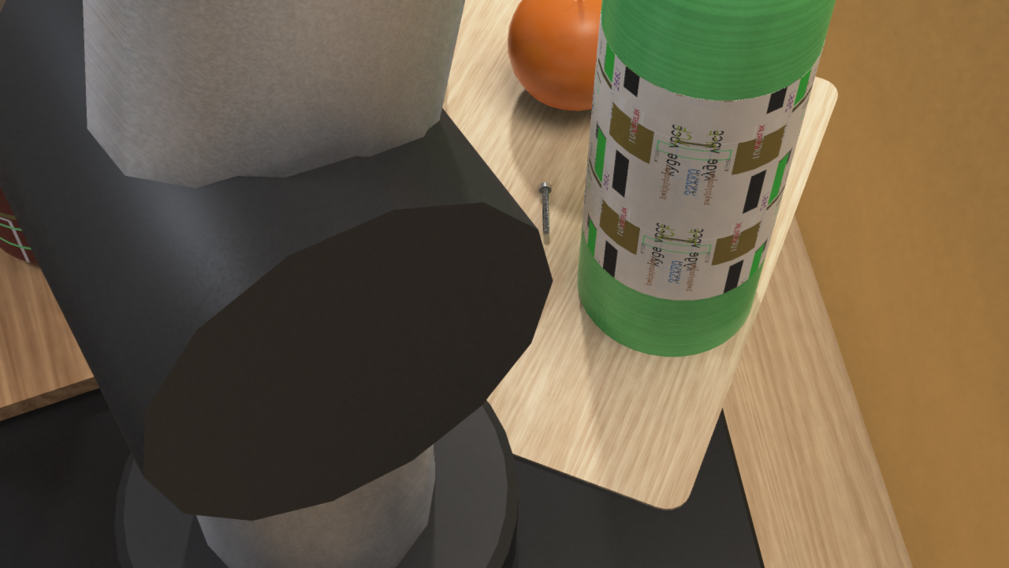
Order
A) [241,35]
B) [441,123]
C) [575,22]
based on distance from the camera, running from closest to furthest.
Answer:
[241,35]
[441,123]
[575,22]

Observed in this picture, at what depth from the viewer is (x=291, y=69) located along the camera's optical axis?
0.863 ft

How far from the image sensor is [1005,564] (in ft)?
3.562

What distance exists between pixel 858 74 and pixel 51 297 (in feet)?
3.110

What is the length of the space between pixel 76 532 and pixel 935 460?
0.902 m

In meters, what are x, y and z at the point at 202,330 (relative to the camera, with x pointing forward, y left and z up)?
(0.274, 0.062, -0.010)

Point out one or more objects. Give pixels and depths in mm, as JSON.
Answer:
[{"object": "bolt", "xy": [545, 192], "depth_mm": 595}]

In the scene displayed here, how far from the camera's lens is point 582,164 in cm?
61.1

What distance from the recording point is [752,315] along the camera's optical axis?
1.843 feet

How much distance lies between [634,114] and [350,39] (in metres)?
0.200

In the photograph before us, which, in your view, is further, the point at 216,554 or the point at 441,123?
the point at 216,554

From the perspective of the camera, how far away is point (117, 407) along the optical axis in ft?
0.996

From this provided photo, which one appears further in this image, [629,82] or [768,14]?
[629,82]

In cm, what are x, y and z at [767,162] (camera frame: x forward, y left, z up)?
(46.1, -9.1, 4.2)

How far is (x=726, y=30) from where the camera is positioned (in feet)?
1.325

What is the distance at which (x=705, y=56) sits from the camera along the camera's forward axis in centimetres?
41.4

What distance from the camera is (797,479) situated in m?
1.347

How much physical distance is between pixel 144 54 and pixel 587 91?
1.150 ft
